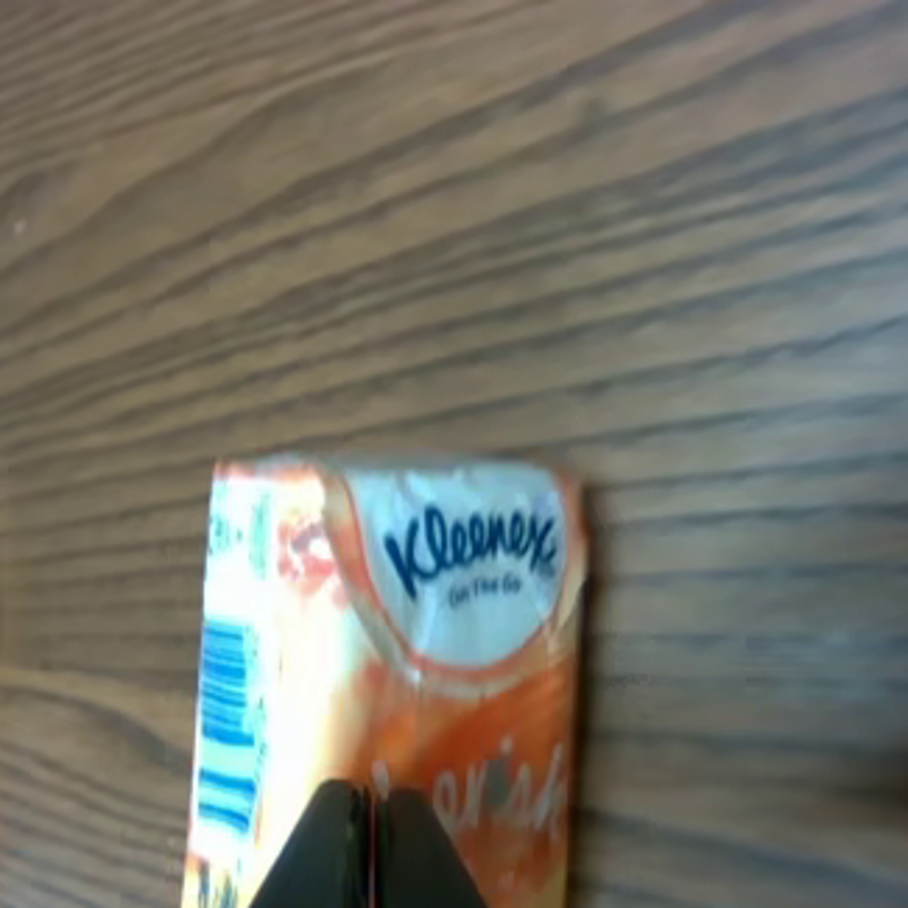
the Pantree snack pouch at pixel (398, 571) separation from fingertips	3 centimeters
